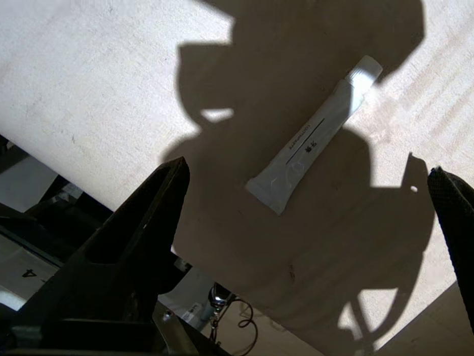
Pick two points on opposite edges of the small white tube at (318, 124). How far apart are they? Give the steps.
Real span ~ 7.3 cm
Edges: (261, 201), (369, 57)
Span in pixels = sqrt((369 - 261)**2 + (201 - 57)**2) = 180 px
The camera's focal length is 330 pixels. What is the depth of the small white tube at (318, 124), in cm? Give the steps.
Distance from the camera = focal length * real span / span in pixels = 330 * 7.3 / 180 = 13.4 cm
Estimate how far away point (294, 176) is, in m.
0.138
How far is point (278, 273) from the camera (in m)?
0.161
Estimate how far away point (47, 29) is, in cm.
12.3
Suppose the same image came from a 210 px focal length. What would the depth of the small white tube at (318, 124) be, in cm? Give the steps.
Distance from the camera = focal length * real span / span in pixels = 210 * 7.3 / 180 = 8.5 cm
